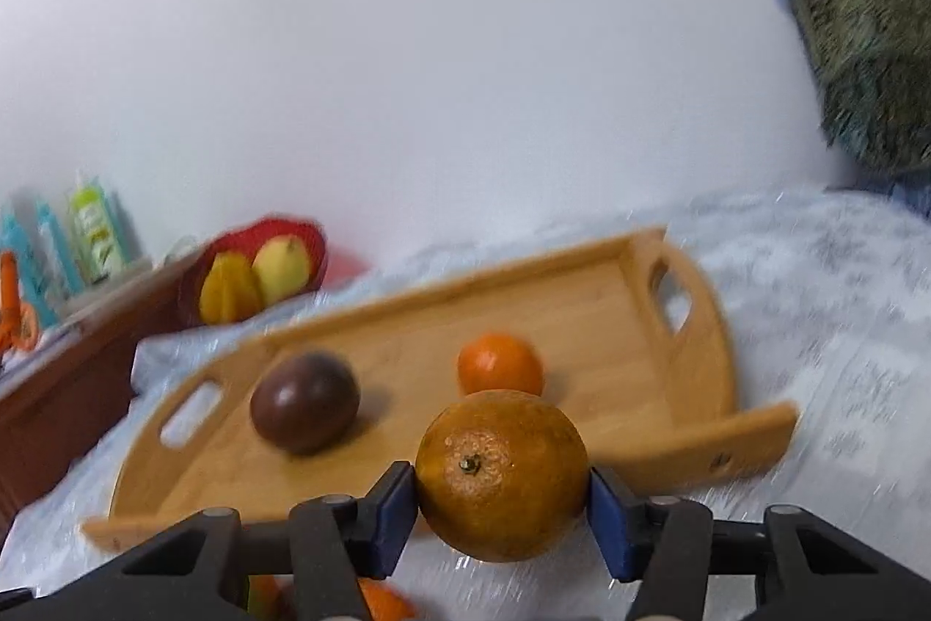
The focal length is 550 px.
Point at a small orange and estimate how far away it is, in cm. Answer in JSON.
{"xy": [498, 362], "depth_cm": 24.8}
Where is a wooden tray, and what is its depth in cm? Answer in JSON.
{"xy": [648, 392], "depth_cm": 25.2}
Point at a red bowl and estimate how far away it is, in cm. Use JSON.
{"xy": [253, 233], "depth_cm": 73.7}
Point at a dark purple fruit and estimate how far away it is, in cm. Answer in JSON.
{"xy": [307, 401], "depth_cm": 27.3}
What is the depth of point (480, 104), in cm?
69.1
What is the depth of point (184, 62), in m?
0.688
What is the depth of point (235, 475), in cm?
29.5
